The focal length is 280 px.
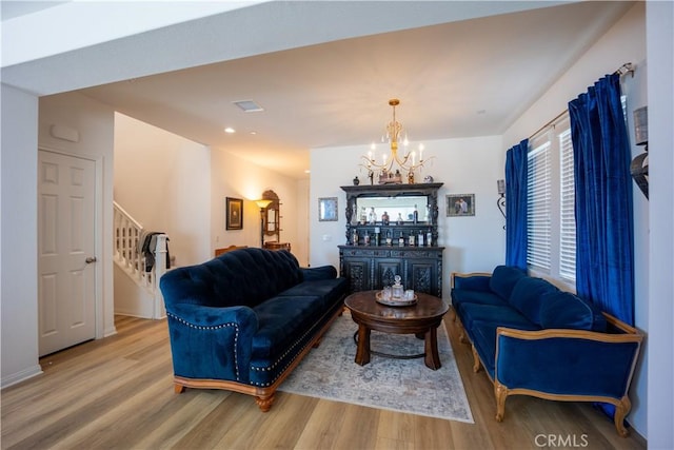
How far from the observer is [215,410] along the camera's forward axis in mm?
2076

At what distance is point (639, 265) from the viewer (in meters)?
1.86

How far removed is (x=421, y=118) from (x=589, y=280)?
8.60ft

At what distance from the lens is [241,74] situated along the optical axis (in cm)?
271

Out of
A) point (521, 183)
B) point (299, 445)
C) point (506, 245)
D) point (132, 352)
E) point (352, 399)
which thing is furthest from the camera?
point (506, 245)

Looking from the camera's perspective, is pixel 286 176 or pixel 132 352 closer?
pixel 132 352

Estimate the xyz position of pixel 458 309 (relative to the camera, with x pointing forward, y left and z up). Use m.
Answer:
(3.25, -1.39, -0.96)

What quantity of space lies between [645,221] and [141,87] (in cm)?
441

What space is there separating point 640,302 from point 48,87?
15.4 ft

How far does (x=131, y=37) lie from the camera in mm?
1702

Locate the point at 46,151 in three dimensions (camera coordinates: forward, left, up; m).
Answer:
(2.92, 2.98, 0.76)

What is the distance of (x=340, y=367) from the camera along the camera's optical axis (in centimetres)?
269

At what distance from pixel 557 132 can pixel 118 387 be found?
15.5 ft

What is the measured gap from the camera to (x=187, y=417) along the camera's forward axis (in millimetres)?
1994

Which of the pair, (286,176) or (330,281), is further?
(286,176)

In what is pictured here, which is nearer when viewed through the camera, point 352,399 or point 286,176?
point 352,399

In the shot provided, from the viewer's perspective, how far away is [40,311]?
113 inches

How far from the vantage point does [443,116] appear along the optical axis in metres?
3.79

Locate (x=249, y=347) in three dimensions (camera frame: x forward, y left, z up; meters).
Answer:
(2.09, 0.65, -0.90)

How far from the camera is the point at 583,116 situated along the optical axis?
2.25 m

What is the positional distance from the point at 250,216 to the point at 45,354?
399 centimetres

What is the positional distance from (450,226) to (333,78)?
3.21m

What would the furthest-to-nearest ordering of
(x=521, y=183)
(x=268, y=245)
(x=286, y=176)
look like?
(x=286, y=176) → (x=268, y=245) → (x=521, y=183)
